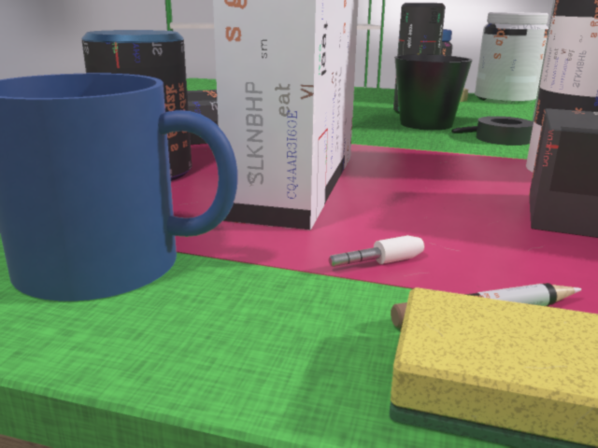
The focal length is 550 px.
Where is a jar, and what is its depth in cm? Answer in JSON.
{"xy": [511, 57], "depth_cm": 75.8}
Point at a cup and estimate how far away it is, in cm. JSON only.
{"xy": [430, 90], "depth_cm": 59.6}
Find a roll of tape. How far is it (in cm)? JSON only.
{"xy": [505, 132], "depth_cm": 55.4}
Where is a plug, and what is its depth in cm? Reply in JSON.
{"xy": [382, 251], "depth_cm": 29.7}
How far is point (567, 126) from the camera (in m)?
0.332
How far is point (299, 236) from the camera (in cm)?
33.5
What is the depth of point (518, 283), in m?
0.283
